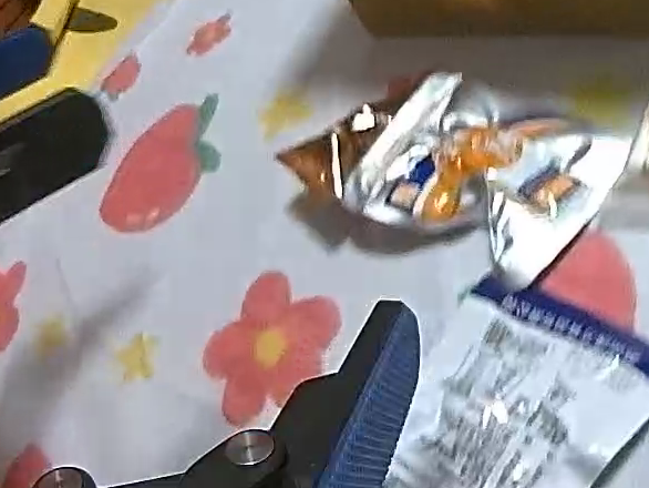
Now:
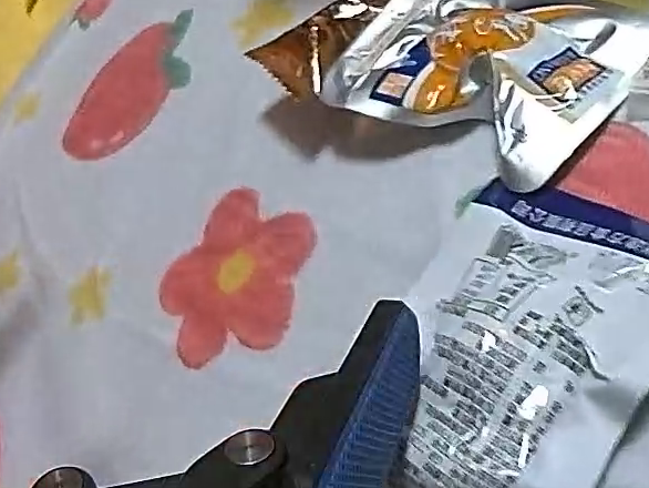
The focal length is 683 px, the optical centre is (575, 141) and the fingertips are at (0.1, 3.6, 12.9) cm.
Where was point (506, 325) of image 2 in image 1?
[502, 406]
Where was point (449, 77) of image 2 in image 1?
[450, 189]
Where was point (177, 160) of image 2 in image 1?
[212, 241]
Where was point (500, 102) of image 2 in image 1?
[493, 213]
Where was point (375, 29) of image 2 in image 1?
[388, 140]
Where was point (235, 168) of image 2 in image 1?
[266, 253]
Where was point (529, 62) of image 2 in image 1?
[518, 179]
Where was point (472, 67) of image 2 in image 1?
[470, 182]
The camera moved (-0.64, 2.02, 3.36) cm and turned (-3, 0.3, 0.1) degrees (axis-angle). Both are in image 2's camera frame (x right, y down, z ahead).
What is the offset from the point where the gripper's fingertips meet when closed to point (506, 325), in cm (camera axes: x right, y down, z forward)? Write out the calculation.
Same point in image 1: (502, 406)
Lens distortion: too large to triangulate
Estimated depth ≈ 12.4 cm
Right of the camera = (x - centre x) * depth / focal length = (506 - 575) * 12.4 / 683 = -1.3 cm
Down from the camera = (y - centre y) * depth / focal length = (325 - 141) * 12.4 / 683 = 3.3 cm
Offset = (right, down, depth) - fingertips = (-1.3, 3.3, 12.4) - (0.1, 3.6, 12.9) = (-1.4, -0.3, -0.5) cm
Between the fingers? yes
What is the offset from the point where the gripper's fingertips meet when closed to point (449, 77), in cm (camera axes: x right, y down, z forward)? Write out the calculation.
Same point in image 1: (450, 189)
Lens distortion: small
With the camera's turn undone = (450, 189) rotated by (3, -0.3, -0.1) degrees = (447, 153)
Disparity in y = 153 - 77 = 76 px
Pixels from centre = 153 - 141 = 12 px
Depth = (focal length * move down - pixels from centre * move ahead) / disparity = (683 * 2.02 - 12 * 3.36) / 76 = (1379.66 - 40.32) / 76 = 1339.34 / 76 = 17.6 cm
Right of the camera = (x - centre x) * depth / focal length = (449 - 575) * 17.6 / 683 = -3.2 cm
Down from the camera = (y - centre y) * depth / focal length = (77 - 141) * 17.6 / 683 = -1.6 cm
Offset = (right, down, depth) - fingertips = (-3.2, -1.6, 17.6) - (0.1, 3.6, 12.9) = (-3.3, -5.2, 4.7) cm
Between the fingers? no
